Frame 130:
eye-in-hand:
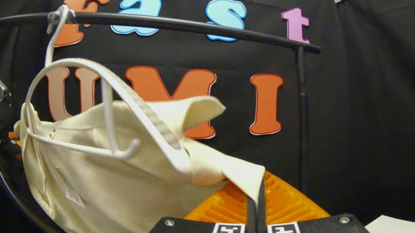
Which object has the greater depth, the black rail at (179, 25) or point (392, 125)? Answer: Point (392, 125).
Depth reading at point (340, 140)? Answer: Approx. 98.0 cm.
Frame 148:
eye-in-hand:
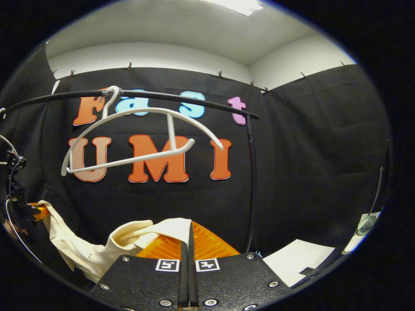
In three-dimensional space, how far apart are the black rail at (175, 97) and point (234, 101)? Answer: Approx. 99.4 cm.
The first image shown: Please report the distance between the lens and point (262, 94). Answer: Approx. 89.8 cm.
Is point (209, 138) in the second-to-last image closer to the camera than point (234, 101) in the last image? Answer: Yep.
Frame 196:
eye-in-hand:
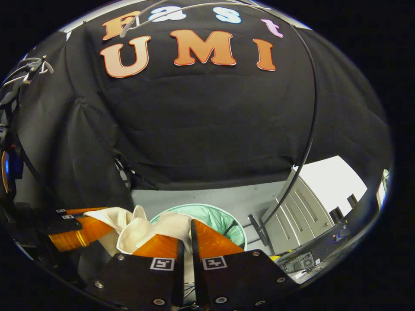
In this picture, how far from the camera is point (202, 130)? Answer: Approx. 89.5 cm.
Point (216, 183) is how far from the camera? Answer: Approx. 117.7 cm.
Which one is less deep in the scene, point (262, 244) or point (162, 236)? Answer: Point (162, 236).
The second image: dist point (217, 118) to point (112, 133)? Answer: Approx. 77.3 cm.
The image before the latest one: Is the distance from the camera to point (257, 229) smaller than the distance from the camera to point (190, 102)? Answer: Nope.
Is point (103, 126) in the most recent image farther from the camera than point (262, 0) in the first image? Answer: Nope.
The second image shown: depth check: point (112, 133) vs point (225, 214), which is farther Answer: Point (225, 214).
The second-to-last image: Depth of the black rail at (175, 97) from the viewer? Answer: Approx. 30.7 cm.
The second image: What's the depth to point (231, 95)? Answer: Approx. 115.1 cm.
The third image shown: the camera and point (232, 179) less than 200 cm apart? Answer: Yep.
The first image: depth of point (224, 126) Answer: Approx. 87.3 cm.
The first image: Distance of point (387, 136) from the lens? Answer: Approx. 72.8 cm.
